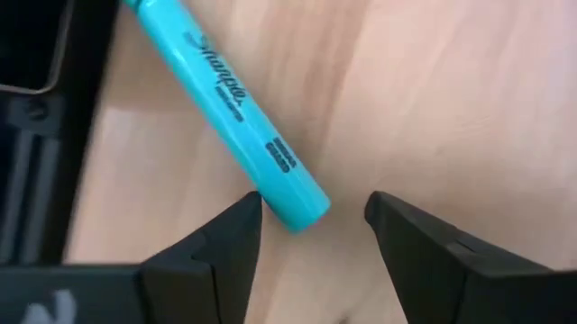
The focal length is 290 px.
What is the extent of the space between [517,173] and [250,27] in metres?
0.108

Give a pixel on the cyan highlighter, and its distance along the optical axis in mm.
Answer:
(230,103), 100 mm

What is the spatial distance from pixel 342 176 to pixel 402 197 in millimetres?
23

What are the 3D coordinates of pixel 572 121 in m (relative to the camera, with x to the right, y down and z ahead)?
(0.095, -0.013, 0.097)

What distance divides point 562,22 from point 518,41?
1.4 centimetres

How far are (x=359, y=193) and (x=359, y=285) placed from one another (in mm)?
34

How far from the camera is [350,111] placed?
0.105 meters

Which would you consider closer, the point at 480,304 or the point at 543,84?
the point at 480,304

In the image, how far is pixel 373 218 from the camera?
0.335 feet

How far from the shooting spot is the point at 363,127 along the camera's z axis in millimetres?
104

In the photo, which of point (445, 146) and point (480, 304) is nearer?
point (480, 304)

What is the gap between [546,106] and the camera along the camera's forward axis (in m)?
0.097

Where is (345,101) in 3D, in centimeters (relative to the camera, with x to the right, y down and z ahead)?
(2.2, -2.1, 10.6)

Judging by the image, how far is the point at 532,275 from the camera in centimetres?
4.2

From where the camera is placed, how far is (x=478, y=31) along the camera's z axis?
0.321ft

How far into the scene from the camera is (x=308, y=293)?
0.362ft

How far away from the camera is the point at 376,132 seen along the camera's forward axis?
0.104 m
